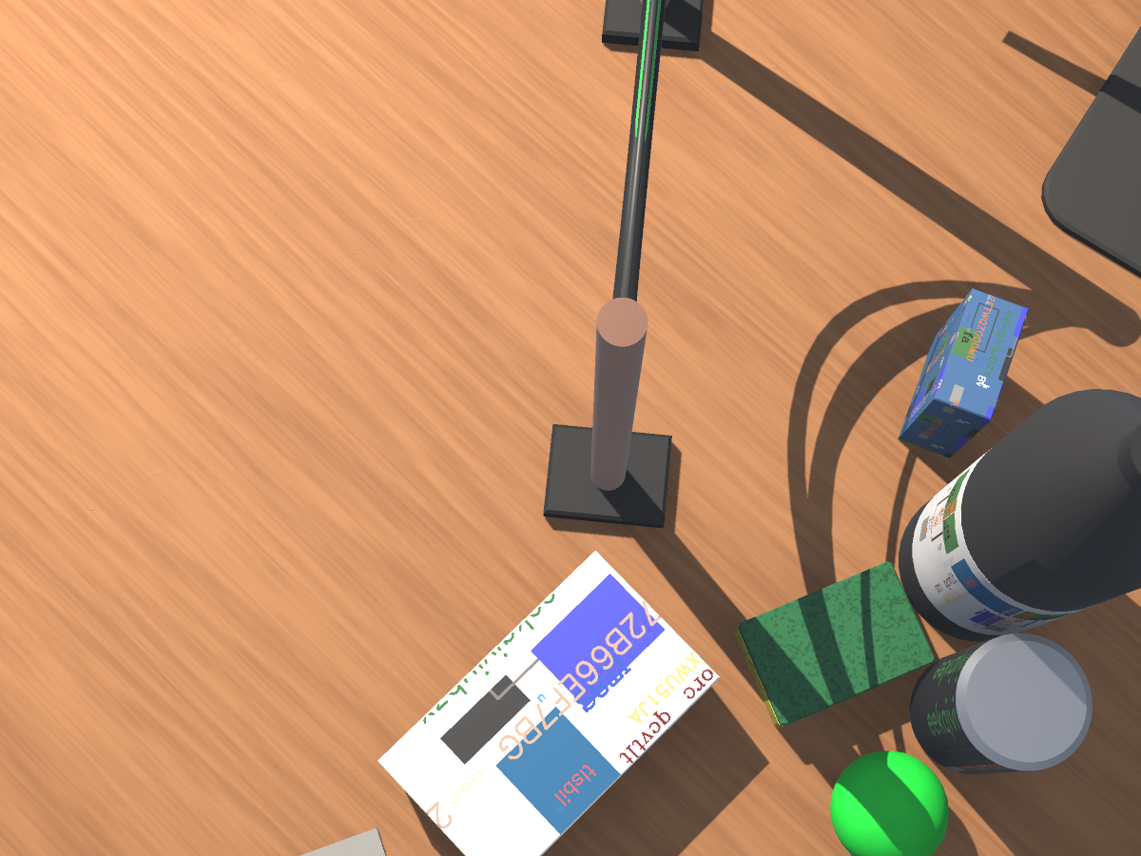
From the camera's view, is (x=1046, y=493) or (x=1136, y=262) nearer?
(x=1046, y=493)

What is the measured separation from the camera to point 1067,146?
970 millimetres

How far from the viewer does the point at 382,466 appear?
0.94 metres

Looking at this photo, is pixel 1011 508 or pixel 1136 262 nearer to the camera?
pixel 1011 508

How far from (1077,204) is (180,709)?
0.59 meters

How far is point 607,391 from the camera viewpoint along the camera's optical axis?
0.70 metres

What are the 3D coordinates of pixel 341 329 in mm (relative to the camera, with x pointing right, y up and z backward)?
(-134, 58, -957)

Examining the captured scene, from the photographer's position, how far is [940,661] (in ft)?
2.90

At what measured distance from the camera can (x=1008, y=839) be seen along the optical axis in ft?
2.93

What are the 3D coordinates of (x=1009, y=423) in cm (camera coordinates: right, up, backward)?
(25.3, 0.2, -94.3)

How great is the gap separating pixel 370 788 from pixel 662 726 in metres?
0.17

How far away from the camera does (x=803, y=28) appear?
99.8 centimetres

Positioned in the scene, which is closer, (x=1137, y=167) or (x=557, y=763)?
(x=557, y=763)

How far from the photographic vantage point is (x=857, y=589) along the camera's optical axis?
35.11 inches

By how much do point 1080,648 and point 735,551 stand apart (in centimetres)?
19.9

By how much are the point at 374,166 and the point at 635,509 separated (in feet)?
0.86

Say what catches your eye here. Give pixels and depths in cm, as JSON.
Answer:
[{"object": "box", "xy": [550, 717], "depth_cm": 84.6}, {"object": "ball", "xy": [889, 807], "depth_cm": 83.7}]

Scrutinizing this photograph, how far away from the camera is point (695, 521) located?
0.93 meters
